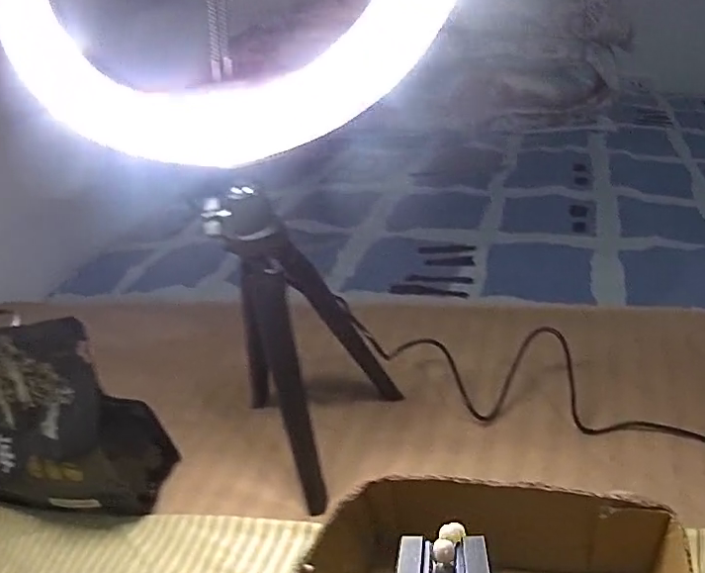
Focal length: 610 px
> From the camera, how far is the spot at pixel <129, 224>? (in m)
0.99
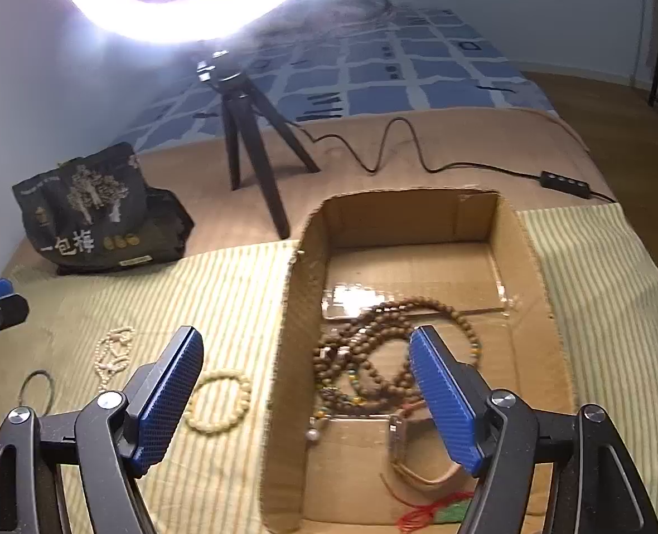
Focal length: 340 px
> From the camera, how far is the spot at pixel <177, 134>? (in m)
0.61
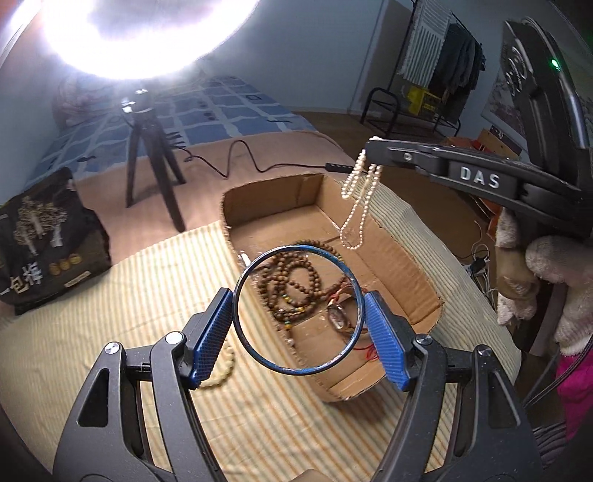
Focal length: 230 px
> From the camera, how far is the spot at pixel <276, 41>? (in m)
1.15
